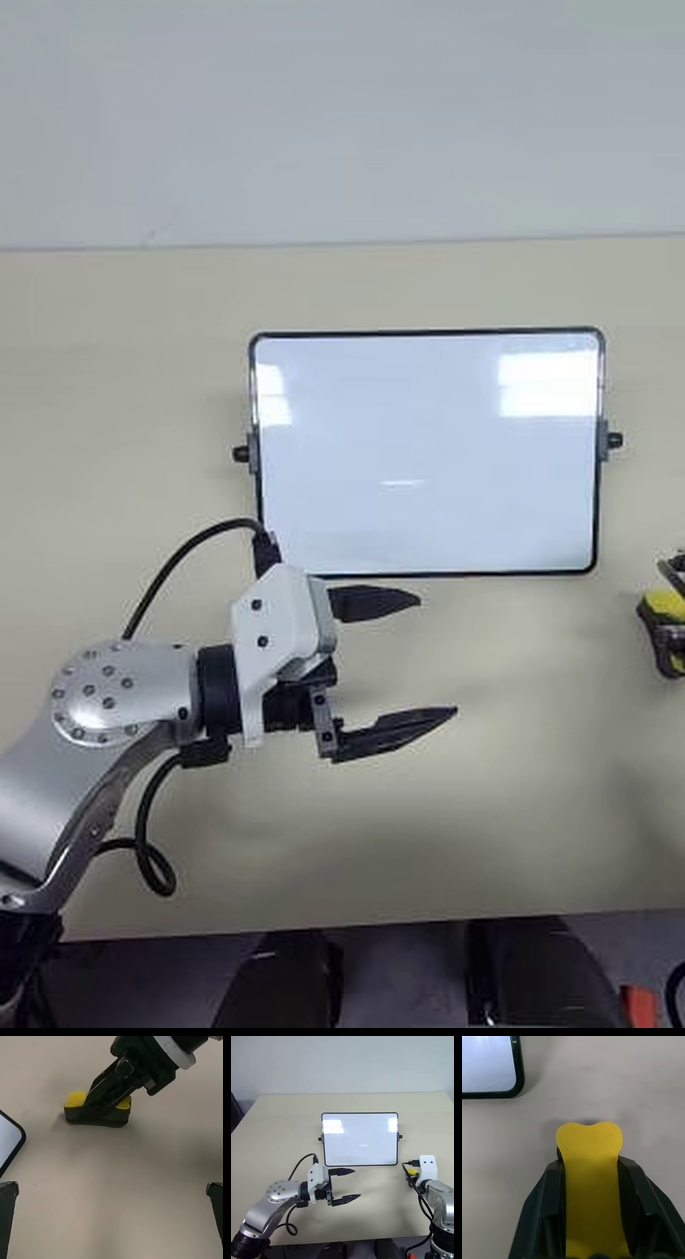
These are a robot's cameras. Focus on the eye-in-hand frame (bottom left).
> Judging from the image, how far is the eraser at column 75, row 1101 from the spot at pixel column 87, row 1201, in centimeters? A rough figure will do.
~12 cm
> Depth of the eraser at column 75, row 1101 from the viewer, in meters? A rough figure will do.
The depth is 0.32 m.
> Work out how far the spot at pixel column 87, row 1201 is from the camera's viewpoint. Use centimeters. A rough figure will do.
Depth: 24 cm.
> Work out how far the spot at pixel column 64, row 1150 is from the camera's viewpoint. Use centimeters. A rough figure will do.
Approximately 30 cm.
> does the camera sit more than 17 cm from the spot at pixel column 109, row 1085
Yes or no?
Yes
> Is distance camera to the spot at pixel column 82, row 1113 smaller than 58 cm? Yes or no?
Yes
